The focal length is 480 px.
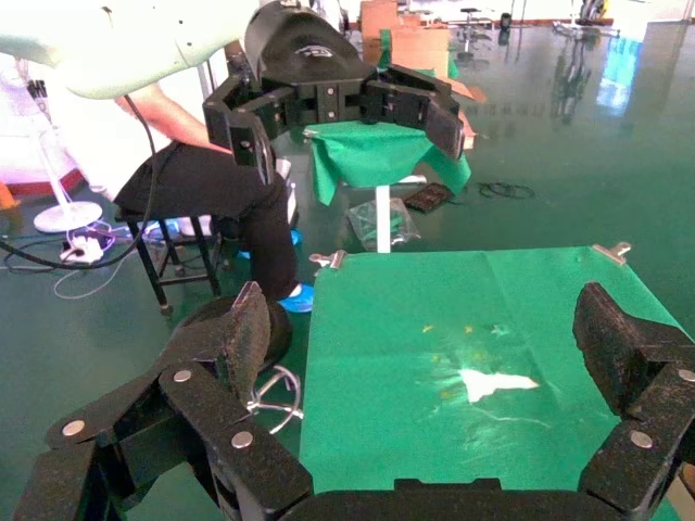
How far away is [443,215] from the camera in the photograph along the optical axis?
2.63m

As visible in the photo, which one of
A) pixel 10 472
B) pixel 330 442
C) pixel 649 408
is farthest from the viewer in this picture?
pixel 10 472

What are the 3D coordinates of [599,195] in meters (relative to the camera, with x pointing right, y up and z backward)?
(1.504, 0.385, -2.697)

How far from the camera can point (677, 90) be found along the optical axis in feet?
13.46

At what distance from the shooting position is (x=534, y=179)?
9.545 ft

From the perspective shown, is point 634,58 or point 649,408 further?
point 634,58

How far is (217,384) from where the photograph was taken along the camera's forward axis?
97mm

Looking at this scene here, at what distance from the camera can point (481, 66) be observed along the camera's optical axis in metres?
4.80

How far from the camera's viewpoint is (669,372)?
0.298ft

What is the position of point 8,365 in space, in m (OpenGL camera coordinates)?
(-1.325, -0.412, -1.960)

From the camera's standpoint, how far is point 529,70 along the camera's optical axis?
4736 mm

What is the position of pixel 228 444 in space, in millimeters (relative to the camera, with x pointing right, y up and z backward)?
(-20, -31, -81)

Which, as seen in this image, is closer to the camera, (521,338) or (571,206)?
(521,338)

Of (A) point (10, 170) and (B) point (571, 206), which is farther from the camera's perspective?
(A) point (10, 170)

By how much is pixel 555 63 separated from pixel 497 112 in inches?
62.43

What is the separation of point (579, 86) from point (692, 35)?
2104mm

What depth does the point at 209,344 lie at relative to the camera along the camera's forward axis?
114 millimetres

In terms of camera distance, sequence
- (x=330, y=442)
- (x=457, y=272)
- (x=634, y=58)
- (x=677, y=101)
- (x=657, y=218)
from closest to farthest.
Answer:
1. (x=330, y=442)
2. (x=457, y=272)
3. (x=657, y=218)
4. (x=677, y=101)
5. (x=634, y=58)

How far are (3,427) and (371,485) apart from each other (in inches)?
66.84

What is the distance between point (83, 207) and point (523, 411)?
2810 millimetres

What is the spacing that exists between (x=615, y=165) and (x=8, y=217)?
12.321 feet

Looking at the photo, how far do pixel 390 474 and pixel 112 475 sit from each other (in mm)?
515

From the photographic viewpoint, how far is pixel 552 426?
1.918ft
